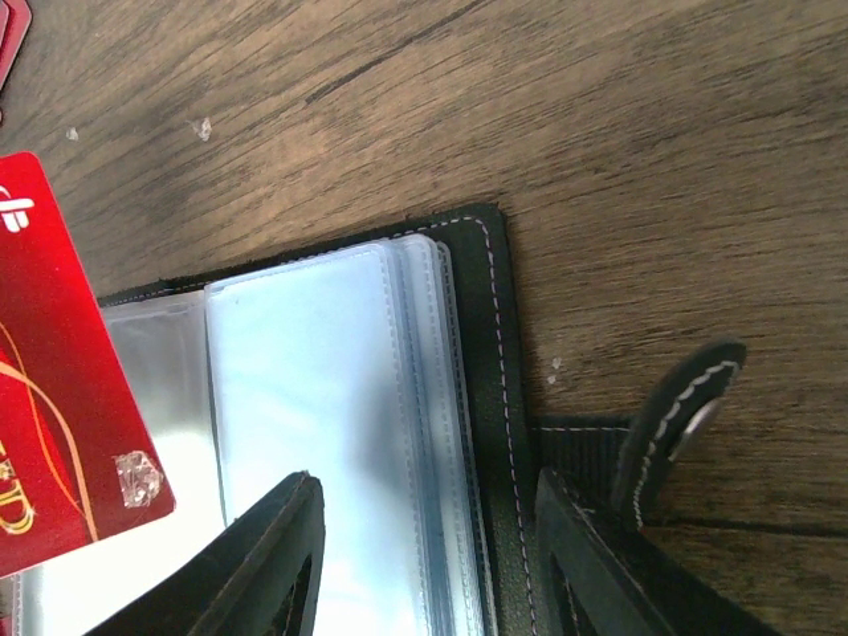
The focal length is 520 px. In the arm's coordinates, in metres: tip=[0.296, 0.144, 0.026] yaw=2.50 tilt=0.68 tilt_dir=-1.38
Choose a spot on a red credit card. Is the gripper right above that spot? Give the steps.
Red credit card: pixel (81, 469)
Where the gripper would land: (442, 497)
Error right in the picture ≈ -0.075 m
Error up in the picture ≈ 0.002 m
Picture right, in the arm's axes = (cos(yaw), sin(yaw)) = (cos(2.50), sin(2.50)) = (-0.801, 0.598)
Picture up, in the arm's axes = (-sin(yaw), cos(yaw)) = (-0.598, -0.801)
Move = error right · picture right + error up · picture up = -0.075 · (-0.801, 0.598) + 0.002 · (-0.598, -0.801) = (0.059, -0.046) m
Target = tip + move = (0.296, 0.144) + (0.059, -0.046) = (0.355, 0.098) m
Length of the move = √(0.059² + (-0.046)²) = 0.075 m
Lined up (within 0.02 m)? 0.075 ≥ 0.02, so no
